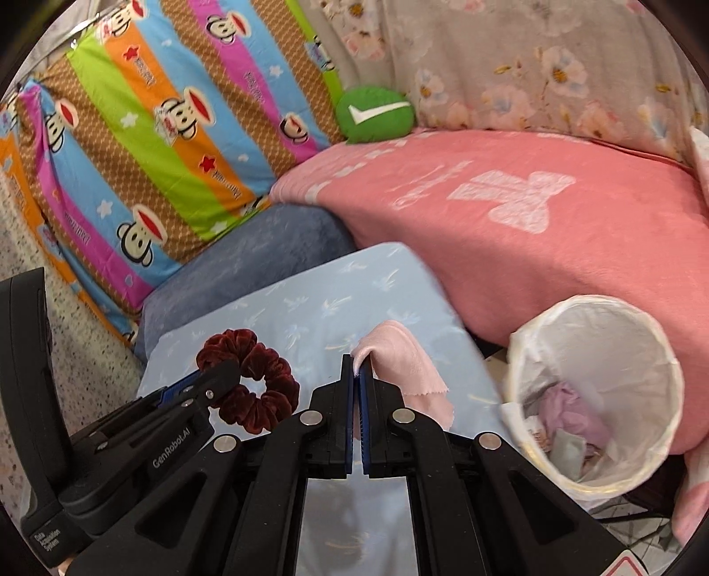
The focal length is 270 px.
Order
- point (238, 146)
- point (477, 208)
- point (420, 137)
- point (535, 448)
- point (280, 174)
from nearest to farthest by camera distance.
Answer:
1. point (535, 448)
2. point (477, 208)
3. point (238, 146)
4. point (420, 137)
5. point (280, 174)

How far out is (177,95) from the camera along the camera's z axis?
0.60 meters

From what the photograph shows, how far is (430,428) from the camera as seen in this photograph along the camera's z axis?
0.07 metres

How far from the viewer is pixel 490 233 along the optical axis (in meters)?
0.39

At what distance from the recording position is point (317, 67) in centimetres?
89.1

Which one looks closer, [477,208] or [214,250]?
[477,208]

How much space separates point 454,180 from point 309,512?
2.140 ft

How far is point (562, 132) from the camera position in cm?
59.9

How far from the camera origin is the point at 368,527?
0.632ft

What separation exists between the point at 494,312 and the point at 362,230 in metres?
0.40

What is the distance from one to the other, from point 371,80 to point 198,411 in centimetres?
140.1

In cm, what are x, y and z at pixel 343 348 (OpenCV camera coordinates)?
(-1.8, 6.9, 37.5)

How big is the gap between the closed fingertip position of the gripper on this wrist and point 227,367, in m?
0.09

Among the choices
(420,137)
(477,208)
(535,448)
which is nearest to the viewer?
(535,448)

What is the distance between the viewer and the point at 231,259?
0.80 m

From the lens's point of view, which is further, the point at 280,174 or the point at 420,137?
the point at 280,174

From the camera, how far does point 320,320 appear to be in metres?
0.43

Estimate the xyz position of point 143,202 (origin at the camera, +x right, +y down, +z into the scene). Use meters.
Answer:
(-0.742, -0.332, 0.702)

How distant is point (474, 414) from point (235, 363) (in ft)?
0.75

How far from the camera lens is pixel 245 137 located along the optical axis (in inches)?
33.68

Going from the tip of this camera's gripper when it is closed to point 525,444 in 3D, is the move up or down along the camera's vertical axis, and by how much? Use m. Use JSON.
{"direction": "down", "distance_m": 0.097}

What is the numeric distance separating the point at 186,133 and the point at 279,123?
0.38 m

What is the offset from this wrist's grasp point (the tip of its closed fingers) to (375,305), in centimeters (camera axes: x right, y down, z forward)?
(2.9, -2.4, 28.7)

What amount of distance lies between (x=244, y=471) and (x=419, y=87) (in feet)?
4.15

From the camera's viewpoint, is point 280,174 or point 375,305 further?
point 280,174

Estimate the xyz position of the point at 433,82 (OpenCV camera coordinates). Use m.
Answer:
(0.305, -0.855, 0.811)

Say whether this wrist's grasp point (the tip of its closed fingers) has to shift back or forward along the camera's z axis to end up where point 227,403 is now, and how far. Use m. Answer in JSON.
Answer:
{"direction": "forward", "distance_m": 0.024}
